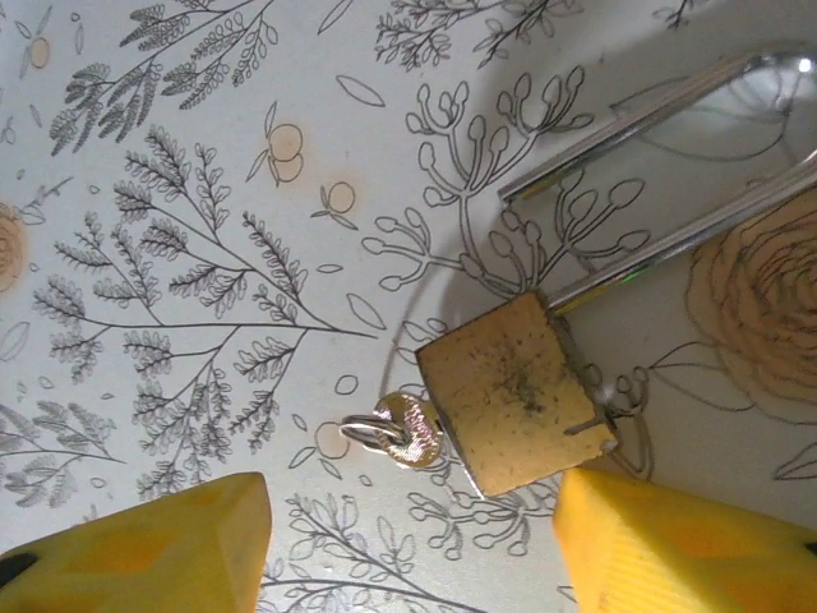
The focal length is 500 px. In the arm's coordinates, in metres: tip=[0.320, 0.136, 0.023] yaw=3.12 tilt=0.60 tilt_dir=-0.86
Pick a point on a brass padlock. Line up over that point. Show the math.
Brass padlock: pixel (517, 391)
Where the gripper would land: (440, 476)
Gap right in the image ≈ 0.020 m
Gap up in the image ≈ 0.021 m
Image right, in the arm's axes = (cos(yaw), sin(yaw)) = (cos(3.12), sin(3.12)) = (-1.000, 0.022)
Image up, in the arm's axes = (-sin(yaw), cos(yaw)) = (-0.022, -1.000)
Move = gap right * image right + gap up * image up = 0.020 * (-1.000, 0.022) + 0.021 * (-0.022, -1.000) = (-0.020, -0.021) m
New position = tip + move = (0.320, 0.136) + (-0.020, -0.021) = (0.300, 0.115) m
Length of the move = sqrt((-0.020)^2 + (-0.021)^2) = 0.029 m
Lined up to begin with (within 0.02 m)? 0.029 >= 0.02, so no
